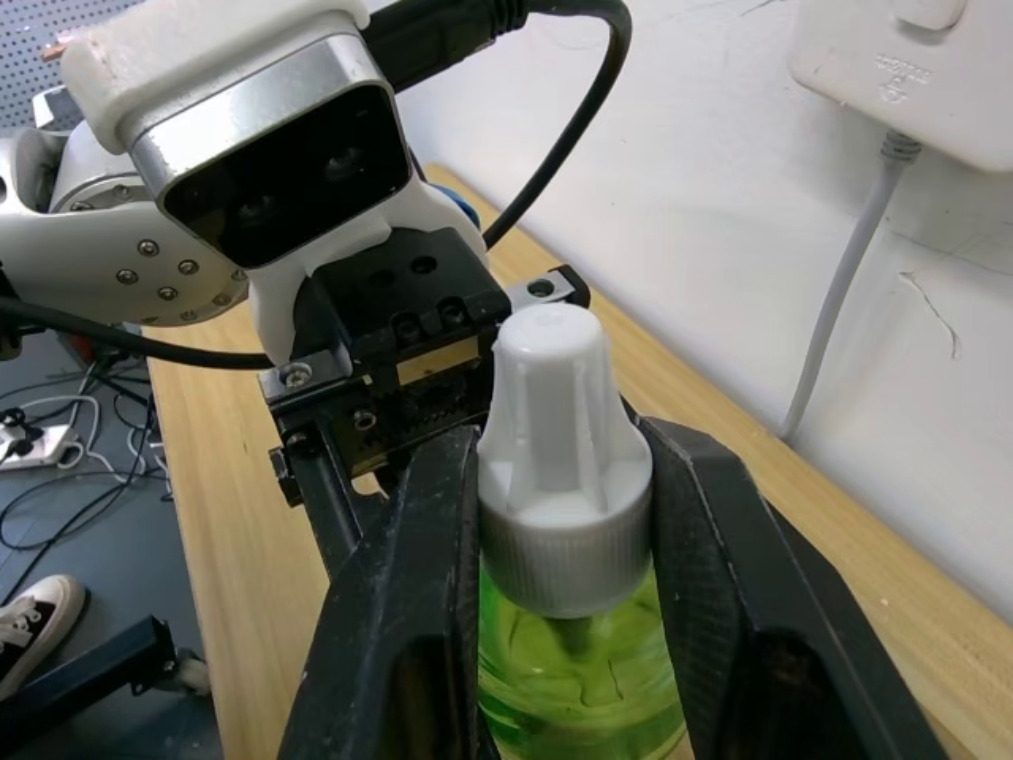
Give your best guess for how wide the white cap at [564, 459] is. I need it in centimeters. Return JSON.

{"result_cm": 2.4}

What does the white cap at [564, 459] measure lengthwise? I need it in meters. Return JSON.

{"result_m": 0.045}

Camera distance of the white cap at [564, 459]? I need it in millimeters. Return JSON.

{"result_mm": 82}

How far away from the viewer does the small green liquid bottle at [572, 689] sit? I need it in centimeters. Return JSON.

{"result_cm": 9.8}

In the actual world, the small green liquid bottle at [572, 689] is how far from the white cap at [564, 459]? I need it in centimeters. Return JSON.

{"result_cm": 4.1}

